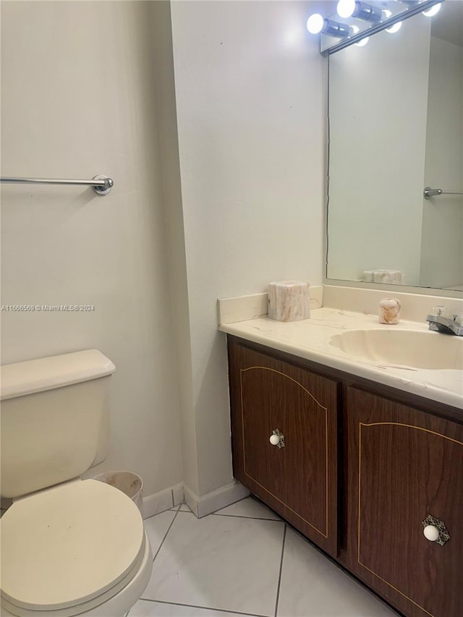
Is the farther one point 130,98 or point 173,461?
point 173,461

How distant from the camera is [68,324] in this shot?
1376mm

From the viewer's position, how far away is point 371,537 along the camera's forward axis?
1.12 meters

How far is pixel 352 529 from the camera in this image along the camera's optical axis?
118 centimetres

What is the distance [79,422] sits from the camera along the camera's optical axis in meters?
1.22

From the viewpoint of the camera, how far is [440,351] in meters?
1.28

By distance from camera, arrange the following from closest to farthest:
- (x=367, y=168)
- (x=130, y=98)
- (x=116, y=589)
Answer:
(x=116, y=589), (x=130, y=98), (x=367, y=168)

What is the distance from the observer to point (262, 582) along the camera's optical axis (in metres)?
1.31

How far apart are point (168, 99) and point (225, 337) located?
33.3 inches

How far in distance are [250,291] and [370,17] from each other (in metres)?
1.06

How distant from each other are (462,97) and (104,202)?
1220 millimetres

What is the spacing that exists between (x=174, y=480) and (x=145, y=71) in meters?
1.53

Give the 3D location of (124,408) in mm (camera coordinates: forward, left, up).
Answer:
(1527, 393, -365)

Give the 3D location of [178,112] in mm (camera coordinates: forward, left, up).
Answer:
(1359, 173, 638)

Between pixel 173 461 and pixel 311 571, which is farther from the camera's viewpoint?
pixel 173 461

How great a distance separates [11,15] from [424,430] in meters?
1.54

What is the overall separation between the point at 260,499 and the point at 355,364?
0.86 meters

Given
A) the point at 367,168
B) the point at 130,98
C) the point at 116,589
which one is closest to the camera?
the point at 116,589

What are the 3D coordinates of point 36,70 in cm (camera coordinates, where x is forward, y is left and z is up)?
(123, 57, 70)

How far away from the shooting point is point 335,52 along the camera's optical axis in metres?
1.67

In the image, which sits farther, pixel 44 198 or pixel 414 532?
pixel 44 198

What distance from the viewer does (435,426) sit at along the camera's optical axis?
912mm

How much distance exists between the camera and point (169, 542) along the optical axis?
1489 millimetres
